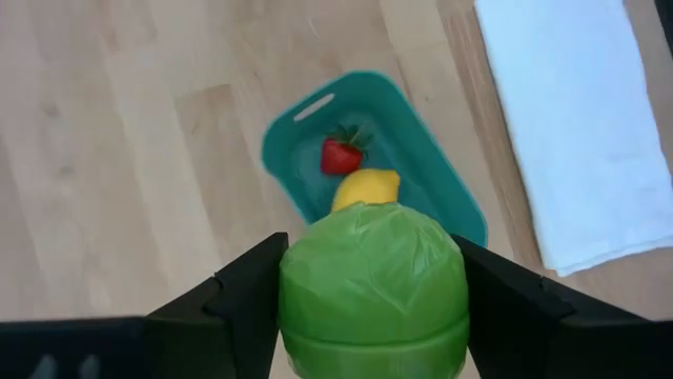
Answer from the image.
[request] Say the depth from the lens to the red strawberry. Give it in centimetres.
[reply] The camera sees the red strawberry at a depth of 24.9 centimeters.
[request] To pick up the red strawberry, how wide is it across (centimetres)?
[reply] From the image, the width of the red strawberry is estimated at 3.2 centimeters.
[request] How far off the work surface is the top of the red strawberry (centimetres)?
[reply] Measured up from the work surface, the highest point of the red strawberry is at 3.3 centimeters.
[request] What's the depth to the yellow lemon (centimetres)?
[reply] In camera coordinates, the yellow lemon has a depth of 23.9 centimeters.
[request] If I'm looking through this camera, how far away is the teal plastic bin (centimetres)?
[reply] The distance from the camera to the teal plastic bin is 26.2 centimeters.
